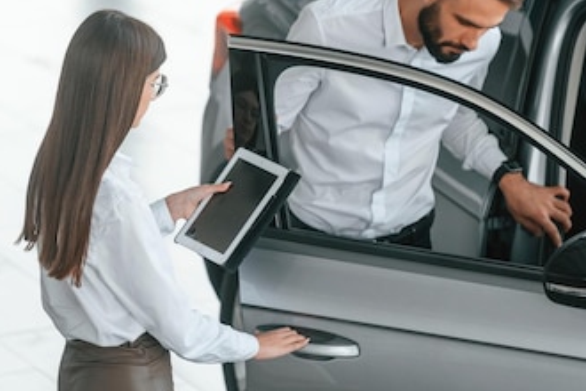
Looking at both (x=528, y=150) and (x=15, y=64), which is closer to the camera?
(x=528, y=150)

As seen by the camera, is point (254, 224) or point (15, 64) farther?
point (15, 64)

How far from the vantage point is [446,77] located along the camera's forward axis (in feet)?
22.0

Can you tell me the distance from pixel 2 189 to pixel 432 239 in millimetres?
4542

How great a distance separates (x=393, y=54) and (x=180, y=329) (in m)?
1.15

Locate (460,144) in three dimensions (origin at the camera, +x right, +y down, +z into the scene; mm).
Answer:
(381, -115, 7147)

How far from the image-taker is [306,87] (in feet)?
22.8

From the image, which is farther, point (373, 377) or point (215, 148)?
point (215, 148)

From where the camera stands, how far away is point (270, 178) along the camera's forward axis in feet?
21.3

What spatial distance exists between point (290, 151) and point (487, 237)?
1.60 feet

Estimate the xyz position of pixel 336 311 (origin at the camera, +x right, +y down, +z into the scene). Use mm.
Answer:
(90, 241, 6542)

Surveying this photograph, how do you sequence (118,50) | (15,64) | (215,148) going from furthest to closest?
1. (15,64)
2. (215,148)
3. (118,50)

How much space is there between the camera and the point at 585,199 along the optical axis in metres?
7.00

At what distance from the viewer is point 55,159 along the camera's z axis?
6.04m

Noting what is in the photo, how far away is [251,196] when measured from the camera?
6485mm

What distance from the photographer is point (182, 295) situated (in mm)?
6147

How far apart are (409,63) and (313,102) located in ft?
0.76

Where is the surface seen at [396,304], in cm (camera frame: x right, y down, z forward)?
(21, 22, 649)

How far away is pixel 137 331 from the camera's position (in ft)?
20.5

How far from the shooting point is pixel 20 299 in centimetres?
1014

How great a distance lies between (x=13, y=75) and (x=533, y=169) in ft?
21.9

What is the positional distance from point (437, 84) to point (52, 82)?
7208 millimetres

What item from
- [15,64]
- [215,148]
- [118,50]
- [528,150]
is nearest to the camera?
[118,50]
